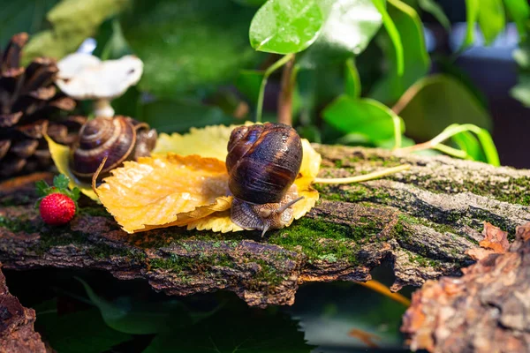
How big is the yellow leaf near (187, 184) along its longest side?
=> Roughly 100 mm
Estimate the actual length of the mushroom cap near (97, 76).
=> Roughly 45 mm
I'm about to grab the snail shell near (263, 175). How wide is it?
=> Roughly 29 mm
